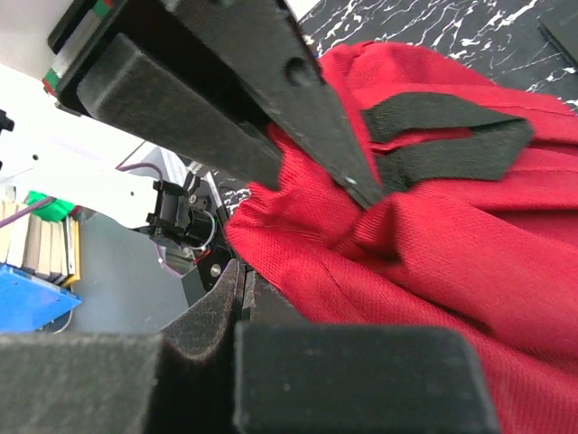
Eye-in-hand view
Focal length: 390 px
If I'm looking through this camera, how far away is point (89, 174)? A rough figure will do. 18 in
Work out how far point (219, 165) is from the camera's viewpoint. A rough figure will do. 5 in
Roughly how far is point (146, 76) from point (562, 78) in the actual scene? A rough figure will do. 20 in
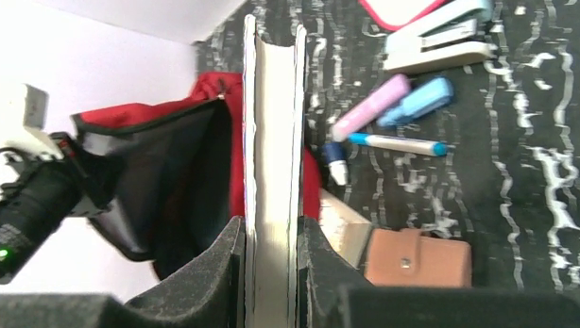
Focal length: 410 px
If I'm looking through this camera, how far away is point (434, 220)? A rough figure will do. 15 in
Work out how far point (530, 174) is from the camera's viewpoint. A rough figure will do. 12 in
Roughly how far is point (530, 174) from point (313, 48) in the actual scene? A rough figure will do. 13 in
